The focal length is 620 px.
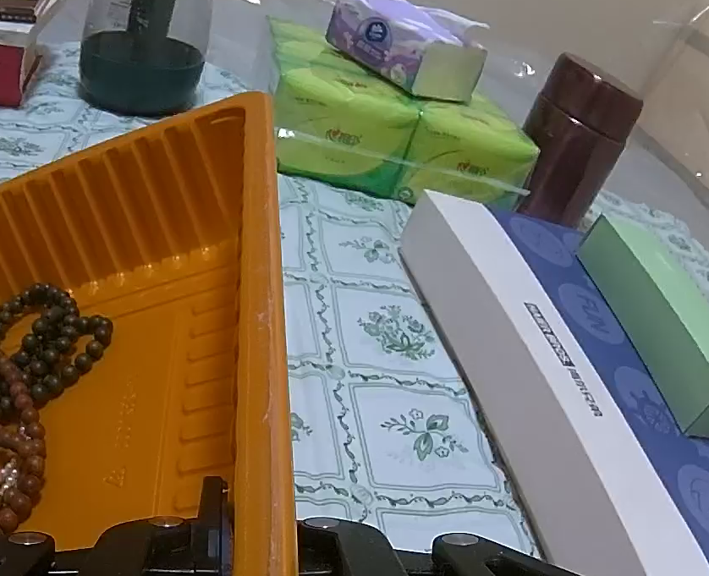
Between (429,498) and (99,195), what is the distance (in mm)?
221

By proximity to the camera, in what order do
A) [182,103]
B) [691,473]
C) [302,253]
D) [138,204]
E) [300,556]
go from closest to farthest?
[300,556], [138,204], [691,473], [302,253], [182,103]

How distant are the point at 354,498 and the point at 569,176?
46.9 cm

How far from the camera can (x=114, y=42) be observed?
52.3cm

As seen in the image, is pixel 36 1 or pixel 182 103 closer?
pixel 36 1

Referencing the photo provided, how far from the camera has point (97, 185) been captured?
0.867ft

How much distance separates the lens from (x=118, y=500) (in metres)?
0.178

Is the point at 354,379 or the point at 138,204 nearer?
the point at 138,204

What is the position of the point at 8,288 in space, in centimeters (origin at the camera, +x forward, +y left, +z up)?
(28.9, 17.5, 0.2)

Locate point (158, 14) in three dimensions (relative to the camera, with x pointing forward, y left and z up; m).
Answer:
(0.516, 0.166, 0.251)

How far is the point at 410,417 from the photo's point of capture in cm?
35.6

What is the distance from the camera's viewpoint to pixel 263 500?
10.1cm

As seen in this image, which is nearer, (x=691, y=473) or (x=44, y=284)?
(x=44, y=284)

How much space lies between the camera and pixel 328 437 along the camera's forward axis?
1.062 ft

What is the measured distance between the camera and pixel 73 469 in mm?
192

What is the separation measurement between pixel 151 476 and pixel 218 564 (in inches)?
4.14

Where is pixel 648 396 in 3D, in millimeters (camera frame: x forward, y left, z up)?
(381, -196, -66)

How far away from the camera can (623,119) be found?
0.614 metres

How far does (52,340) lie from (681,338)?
1.227 ft

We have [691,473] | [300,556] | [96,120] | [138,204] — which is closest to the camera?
[300,556]

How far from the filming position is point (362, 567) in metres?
0.082

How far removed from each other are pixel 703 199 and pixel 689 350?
41.66 inches

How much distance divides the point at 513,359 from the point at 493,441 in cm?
5.0
